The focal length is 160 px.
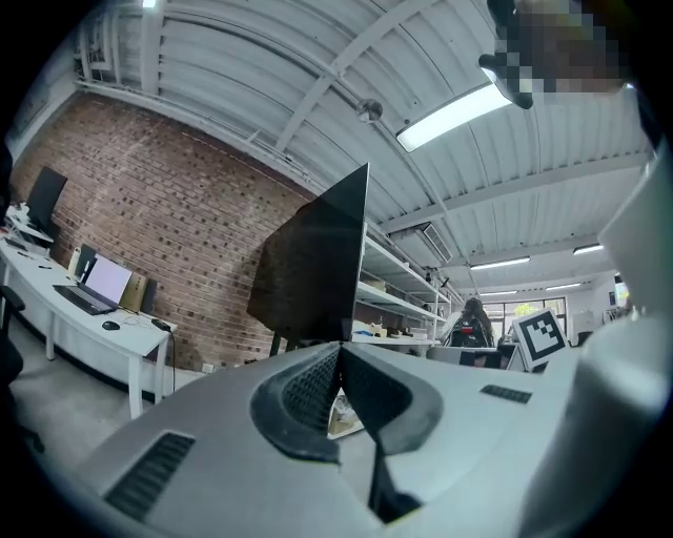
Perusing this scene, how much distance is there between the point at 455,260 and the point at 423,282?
1.731m

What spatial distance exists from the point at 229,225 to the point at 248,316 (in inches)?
33.29

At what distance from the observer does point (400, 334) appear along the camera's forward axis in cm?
190.4

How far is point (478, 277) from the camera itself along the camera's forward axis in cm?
356.6

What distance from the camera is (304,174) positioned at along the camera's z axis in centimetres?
164.4

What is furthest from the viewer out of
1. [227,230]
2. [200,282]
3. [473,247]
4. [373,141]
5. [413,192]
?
[473,247]

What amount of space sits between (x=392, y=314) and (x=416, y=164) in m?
2.205

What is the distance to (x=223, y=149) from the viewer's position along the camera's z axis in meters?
1.231

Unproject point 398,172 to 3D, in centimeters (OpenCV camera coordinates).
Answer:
(75.8, -115.0, 170.7)

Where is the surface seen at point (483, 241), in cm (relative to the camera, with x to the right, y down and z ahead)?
(276.0, -47.6, 232.9)

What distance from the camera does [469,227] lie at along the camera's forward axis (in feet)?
7.082

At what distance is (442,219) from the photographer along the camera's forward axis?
7.242ft

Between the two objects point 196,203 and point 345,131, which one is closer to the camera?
point 196,203

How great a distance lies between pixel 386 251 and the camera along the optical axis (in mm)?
1551

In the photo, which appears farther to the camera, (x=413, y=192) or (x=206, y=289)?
(x=413, y=192)

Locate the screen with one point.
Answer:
[314,263]

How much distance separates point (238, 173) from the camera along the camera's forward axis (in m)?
1.331

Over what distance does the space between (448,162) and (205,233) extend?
253.1cm
